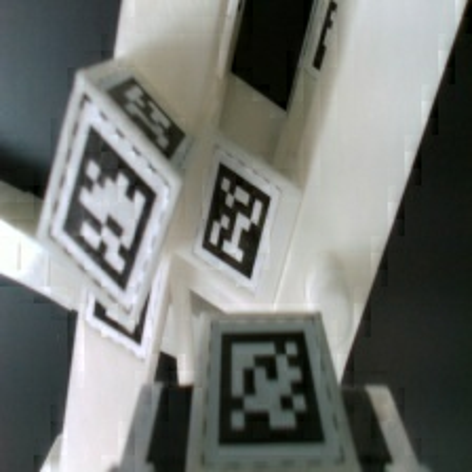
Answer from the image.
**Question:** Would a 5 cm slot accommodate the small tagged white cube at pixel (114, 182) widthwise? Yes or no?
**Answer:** Yes.

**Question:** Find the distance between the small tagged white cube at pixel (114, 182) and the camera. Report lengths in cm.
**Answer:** Looks like 8.8 cm.

